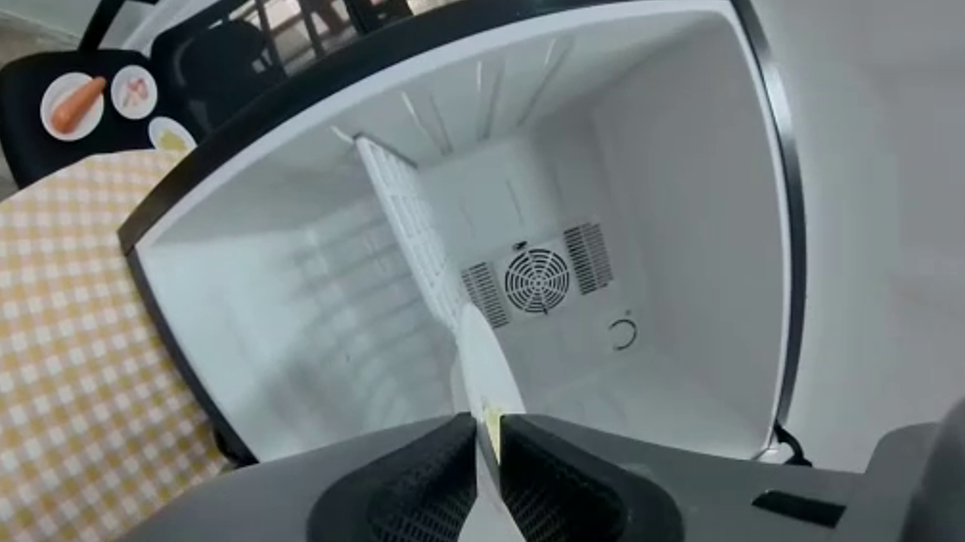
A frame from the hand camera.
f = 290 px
will need to grip the fan grille, how wide is it
Measure in millimetres.
Answer:
81
Find the distance between the fan grille and the camera. Measure in millimetres.
Answer:
345
